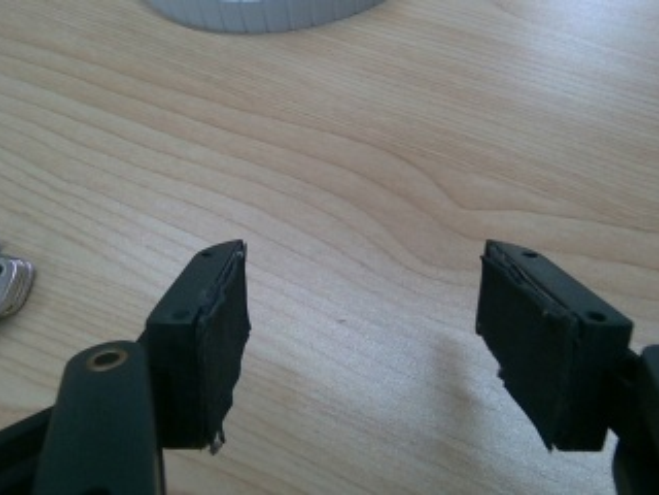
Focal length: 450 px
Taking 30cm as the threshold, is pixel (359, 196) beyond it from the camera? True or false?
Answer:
false
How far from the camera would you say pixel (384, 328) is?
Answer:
about 13.4cm
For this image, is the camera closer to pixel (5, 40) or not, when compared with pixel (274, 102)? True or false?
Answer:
false
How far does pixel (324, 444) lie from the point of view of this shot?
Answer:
about 12.0cm
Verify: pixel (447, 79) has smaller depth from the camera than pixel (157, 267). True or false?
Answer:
false
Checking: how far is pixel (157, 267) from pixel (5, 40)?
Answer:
about 16.0cm
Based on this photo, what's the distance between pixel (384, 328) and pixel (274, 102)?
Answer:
about 10.3cm
